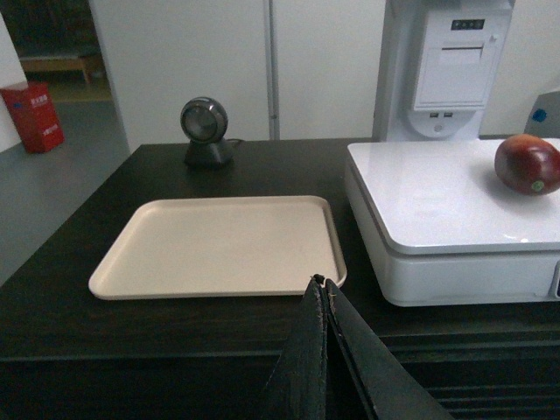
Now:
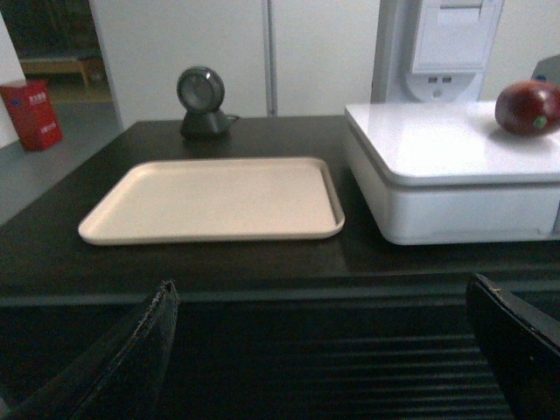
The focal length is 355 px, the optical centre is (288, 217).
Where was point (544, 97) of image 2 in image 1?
[542, 159]
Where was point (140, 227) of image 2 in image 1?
[148, 277]
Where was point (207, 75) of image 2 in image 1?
[210, 107]
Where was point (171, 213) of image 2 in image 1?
[177, 261]
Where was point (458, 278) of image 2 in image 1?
[455, 340]
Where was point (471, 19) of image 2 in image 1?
[472, 60]
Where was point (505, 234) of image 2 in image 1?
[501, 297]
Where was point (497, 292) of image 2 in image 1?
on the gripper
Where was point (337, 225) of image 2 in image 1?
[339, 280]
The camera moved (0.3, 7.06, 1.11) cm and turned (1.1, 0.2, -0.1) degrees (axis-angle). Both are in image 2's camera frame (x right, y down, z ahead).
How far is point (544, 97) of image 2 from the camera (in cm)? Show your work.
In image 1: (542, 159)
Lens distortion: small
With the camera's turn undone = (542, 159) rotated by (-1.1, -0.2, 0.1) degrees = (539, 167)
Shift in y = 167 - 97 = 70 px
Pixels from centre = 167 - 217 = -50 px
Depth = (focal length × move down - pixels from centre × move ahead) / shift = (355 × 7.06 - (-50) × 1.11) / 70 = (2506.3 - (-55.5)) / 70 = 2561.8 / 70 = 36.6 cm
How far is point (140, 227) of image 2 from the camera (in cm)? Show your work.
In image 1: (148, 277)
Lens distortion: small
With the camera's turn undone = (148, 277) rotated by (-1.1, -0.2, 0.1) degrees = (146, 284)
Shift in y = 284 - 227 = 57 px
Pixels from centre = 284 - 217 = 67 px
Depth = (focal length × move down - pixels from centre × move ahead) / shift = (355 × 7.06 - 67 × 1.11) / 57 = (2506.3 - 74.37) / 57 = 2431.93 / 57 = 42.7 cm
